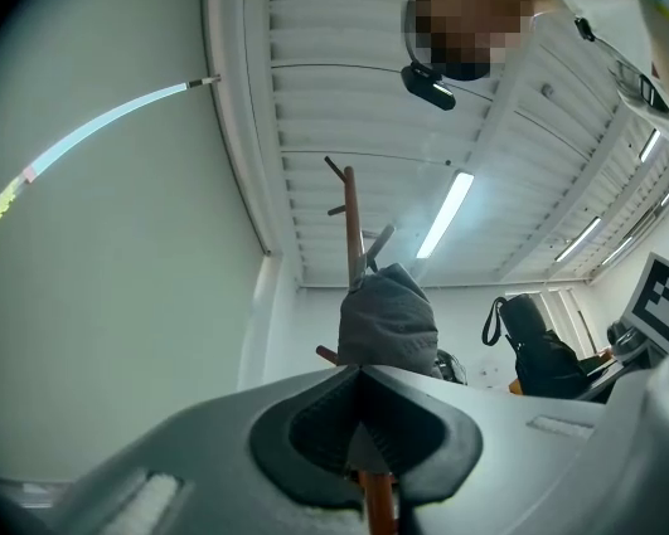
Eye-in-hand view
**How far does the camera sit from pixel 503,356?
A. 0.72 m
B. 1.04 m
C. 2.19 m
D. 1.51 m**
C.

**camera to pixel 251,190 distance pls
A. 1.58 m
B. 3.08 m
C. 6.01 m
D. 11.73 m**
A.

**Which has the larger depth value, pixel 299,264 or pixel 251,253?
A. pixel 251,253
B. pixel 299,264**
B.

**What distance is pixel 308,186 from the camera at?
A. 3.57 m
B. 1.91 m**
B.

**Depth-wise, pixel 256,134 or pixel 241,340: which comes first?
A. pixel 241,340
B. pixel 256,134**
B.

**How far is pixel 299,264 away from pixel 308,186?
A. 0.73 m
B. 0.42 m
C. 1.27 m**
C.

